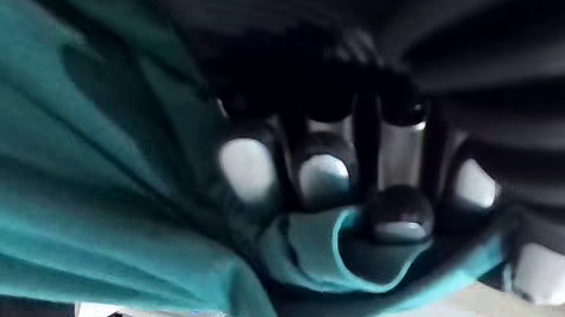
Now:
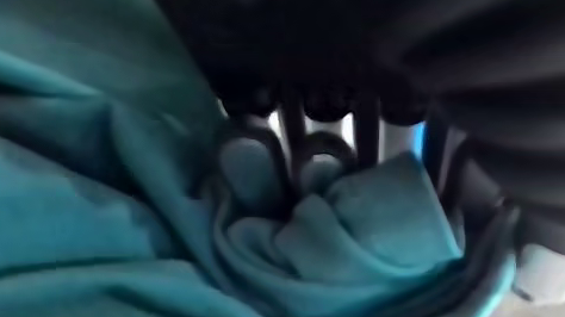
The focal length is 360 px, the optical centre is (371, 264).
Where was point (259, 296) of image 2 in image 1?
moved
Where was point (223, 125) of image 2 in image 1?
on the gripper
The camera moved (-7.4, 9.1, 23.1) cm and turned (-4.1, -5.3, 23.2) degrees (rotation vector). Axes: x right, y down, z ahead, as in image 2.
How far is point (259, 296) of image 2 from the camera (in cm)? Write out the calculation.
Match in image 1: it moved, so can't triangulate
Depth ≈ 7.7 cm
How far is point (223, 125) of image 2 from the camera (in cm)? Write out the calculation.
Match in image 1: it moves with the camera, so can't triangulate
Depth ≈ 7.2 cm
